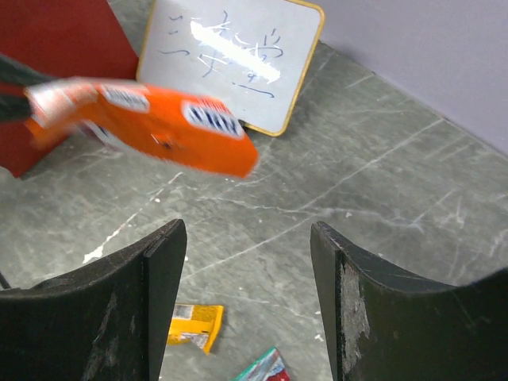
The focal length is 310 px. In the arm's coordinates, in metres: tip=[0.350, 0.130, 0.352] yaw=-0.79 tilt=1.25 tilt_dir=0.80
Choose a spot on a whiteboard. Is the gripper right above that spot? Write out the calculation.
Whiteboard: pixel (239, 51)
Going straight down, the gripper lands at: (273, 282)
Offset right in the picture: about -0.048 m
Offset up in the picture: about 0.363 m
Picture right, in the arm's axes = (cos(yaw), sin(yaw)) = (cos(-0.79), sin(-0.79)) = (0.704, -0.710)
Picture up, in the arm's axes = (-sin(yaw), cos(yaw)) = (0.710, 0.704)
Move = offset right * picture right + offset up * picture up = -0.048 * (0.704, -0.710) + 0.363 * (0.710, 0.704) = (0.224, 0.290) m
Goal = tip + move = (0.350, 0.130) + (0.224, 0.290) = (0.574, 0.420) m
Length of the move = sqrt(0.224^2 + 0.290^2) = 0.366 m
Lined up (within 0.02 m)? 0.366 >= 0.02, so no
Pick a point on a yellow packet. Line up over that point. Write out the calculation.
Yellow packet: pixel (196, 323)
Going straight down, the gripper lands at: (273, 282)
Offset right in the picture: about -0.107 m
Offset up in the picture: about -0.057 m
Picture right, in the arm's axes = (cos(yaw), sin(yaw)) = (cos(-0.79), sin(-0.79)) = (0.704, -0.710)
Picture up, in the arm's axes = (-sin(yaw), cos(yaw)) = (0.710, 0.704)
Move = offset right * picture right + offset up * picture up = -0.107 * (0.704, -0.710) + (-0.057) * (0.710, 0.704) = (-0.116, 0.036) m
Goal = tip + move = (0.350, 0.130) + (-0.116, 0.036) = (0.234, 0.166) m
Length of the move = sqrt((-0.116)^2 + 0.036^2) = 0.121 m
Lined up before the move (within 0.02 m)? 0.121 >= 0.02, so no
